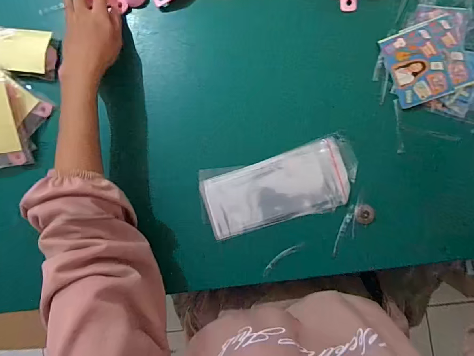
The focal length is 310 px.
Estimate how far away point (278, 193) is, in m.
0.39
